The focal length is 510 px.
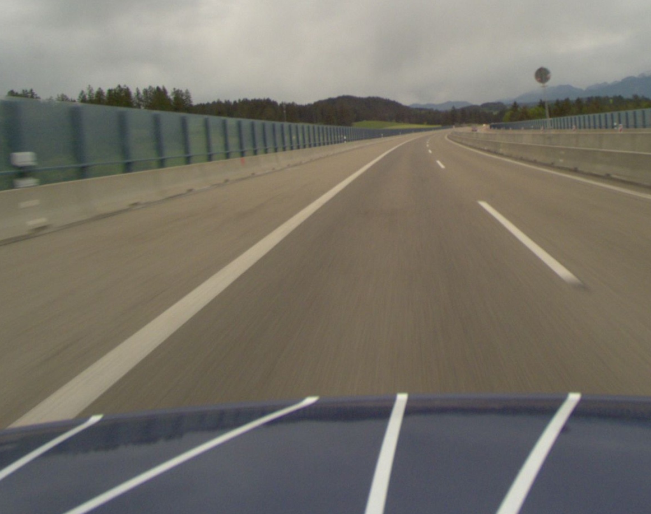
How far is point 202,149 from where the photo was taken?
20.2 metres

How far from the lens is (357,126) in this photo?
6624 cm

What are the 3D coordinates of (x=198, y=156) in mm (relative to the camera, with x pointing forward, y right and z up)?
(19285, -4587, 3728)

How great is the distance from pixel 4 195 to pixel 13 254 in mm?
3067

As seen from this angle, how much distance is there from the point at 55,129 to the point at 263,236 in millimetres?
6631

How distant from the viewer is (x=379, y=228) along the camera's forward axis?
8996 mm

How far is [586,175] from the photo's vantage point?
15738 mm

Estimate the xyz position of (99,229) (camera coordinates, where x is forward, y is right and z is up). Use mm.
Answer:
(10737, -4261, 623)

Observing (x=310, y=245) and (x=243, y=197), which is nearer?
(x=310, y=245)

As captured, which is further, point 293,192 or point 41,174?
point 293,192

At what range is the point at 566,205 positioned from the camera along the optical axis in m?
10.4

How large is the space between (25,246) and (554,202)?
10028 mm

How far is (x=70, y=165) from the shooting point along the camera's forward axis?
12.8 m

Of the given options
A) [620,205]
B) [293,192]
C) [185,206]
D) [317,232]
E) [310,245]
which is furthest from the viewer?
[293,192]

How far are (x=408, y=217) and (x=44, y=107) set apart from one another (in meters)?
8.46

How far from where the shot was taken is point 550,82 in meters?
21.4

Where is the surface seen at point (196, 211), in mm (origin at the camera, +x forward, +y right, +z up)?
(12480, -2896, 1114)

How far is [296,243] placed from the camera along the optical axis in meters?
8.15

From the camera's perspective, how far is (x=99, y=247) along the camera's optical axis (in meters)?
8.94

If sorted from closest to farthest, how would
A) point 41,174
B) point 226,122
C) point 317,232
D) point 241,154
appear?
point 317,232 → point 41,174 → point 226,122 → point 241,154

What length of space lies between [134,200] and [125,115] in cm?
346

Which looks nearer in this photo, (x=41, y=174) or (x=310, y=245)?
(x=310, y=245)

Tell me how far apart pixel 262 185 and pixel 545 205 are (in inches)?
418
